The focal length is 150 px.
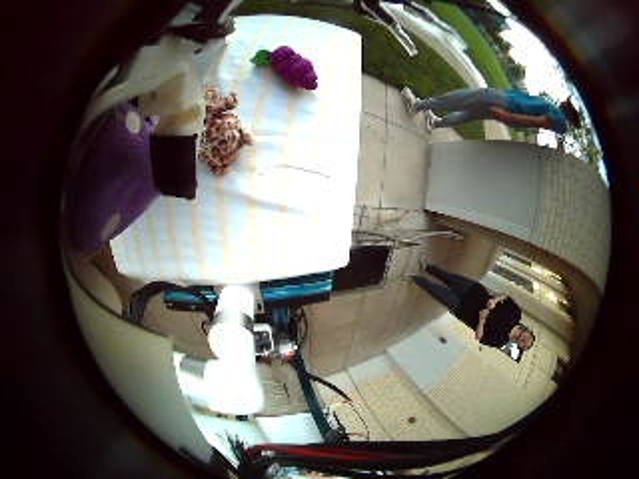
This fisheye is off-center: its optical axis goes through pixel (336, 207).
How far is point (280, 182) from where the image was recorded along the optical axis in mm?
286

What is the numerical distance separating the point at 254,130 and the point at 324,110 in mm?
153

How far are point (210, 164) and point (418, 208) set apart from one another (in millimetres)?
1731

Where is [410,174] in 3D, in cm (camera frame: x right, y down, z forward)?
(77.5, -44.5, 135.9)

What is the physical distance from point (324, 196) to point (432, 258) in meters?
2.168

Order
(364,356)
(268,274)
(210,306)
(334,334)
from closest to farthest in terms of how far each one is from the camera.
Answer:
(268,274) < (210,306) < (334,334) < (364,356)

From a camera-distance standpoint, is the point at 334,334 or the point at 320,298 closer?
the point at 320,298

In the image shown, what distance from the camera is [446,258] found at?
203.4 cm

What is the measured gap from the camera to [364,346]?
6.089ft

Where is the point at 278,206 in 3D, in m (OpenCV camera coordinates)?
(-0.109, -0.026, 0.295)

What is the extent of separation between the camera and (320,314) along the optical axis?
1349 millimetres

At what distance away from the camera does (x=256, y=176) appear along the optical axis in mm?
267

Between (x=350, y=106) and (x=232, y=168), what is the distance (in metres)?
0.292

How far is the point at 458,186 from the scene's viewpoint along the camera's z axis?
1155 mm

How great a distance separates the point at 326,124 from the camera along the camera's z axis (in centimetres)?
29.2

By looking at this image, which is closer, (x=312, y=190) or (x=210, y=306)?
(x=312, y=190)

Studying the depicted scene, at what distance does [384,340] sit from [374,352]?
0.344 m

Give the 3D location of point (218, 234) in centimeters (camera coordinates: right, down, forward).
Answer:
(-23.0, 3.0, 26.0)

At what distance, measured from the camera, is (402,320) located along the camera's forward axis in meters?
2.035

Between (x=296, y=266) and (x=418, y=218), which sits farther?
(x=418, y=218)

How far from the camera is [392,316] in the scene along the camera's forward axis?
1.861 m

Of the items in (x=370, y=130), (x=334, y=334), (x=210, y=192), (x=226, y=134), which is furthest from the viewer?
(x=334, y=334)

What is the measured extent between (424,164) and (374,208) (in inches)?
31.71
